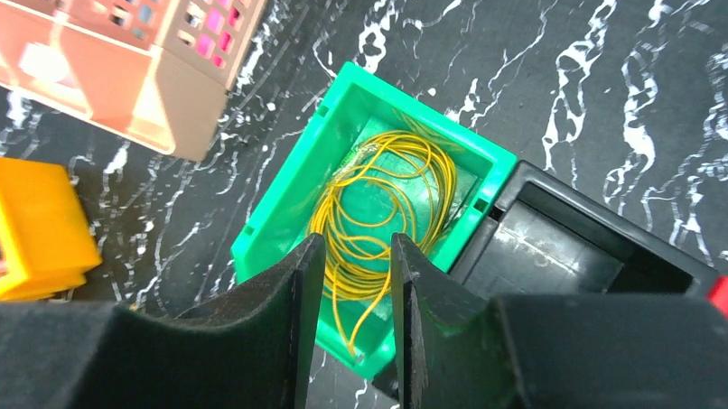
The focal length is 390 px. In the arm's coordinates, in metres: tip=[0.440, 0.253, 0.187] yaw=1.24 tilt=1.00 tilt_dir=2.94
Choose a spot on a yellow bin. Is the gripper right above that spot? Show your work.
Yellow bin: at (46, 244)
Going straight down, the gripper lands at: (401, 241)
Offset right in the picture ≈ -0.272 m
Offset up in the picture ≈ -0.002 m
Picture right, in the arm's axes = (cos(yaw), sin(yaw)) = (cos(1.24), sin(1.24)) = (0.325, 0.946)
Picture up, in the arm's axes = (-sin(yaw), cos(yaw)) = (-0.946, 0.325)
Move = offset right × picture right + offset up × picture up = -0.272 × (0.325, 0.946) + (-0.002) × (-0.946, 0.325) = (-0.087, -0.258) m
Goal = tip + move = (0.440, 0.253) + (-0.087, -0.258) = (0.353, -0.005) m
Distance to move = √((-0.087)² + (-0.258)²) = 0.272 m
Lined up (within 0.02 m)? 0.272 ≥ 0.02, so no
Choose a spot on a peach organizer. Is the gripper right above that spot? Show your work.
Peach organizer: at (120, 47)
Going straight down, the gripper lands at: (401, 241)
Offset right in the picture ≈ -0.183 m
Offset up in the picture ≈ 0.134 m
Picture right, in the arm's axes = (cos(yaw), sin(yaw)) = (cos(1.24), sin(1.24)) = (0.325, 0.946)
Picture up, in the arm's axes = (-sin(yaw), cos(yaw)) = (-0.946, 0.325)
Move = offset right × picture right + offset up × picture up = -0.183 × (0.325, 0.946) + 0.134 × (-0.946, 0.325) = (-0.186, -0.130) m
Goal = tip + move = (0.440, 0.253) + (-0.186, -0.130) = (0.254, 0.123) m
Distance to move = √((-0.186)² + (-0.130)²) = 0.227 m
Lined up (within 0.02 m)? 0.227 ≥ 0.02, so no
